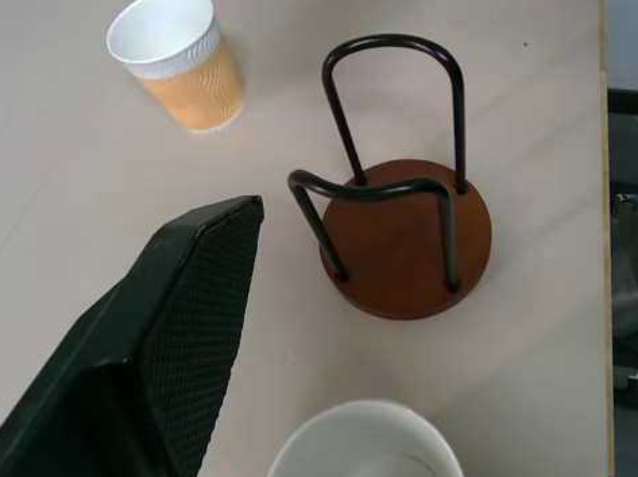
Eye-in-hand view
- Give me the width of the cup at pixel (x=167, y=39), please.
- It's about 63 mm across.
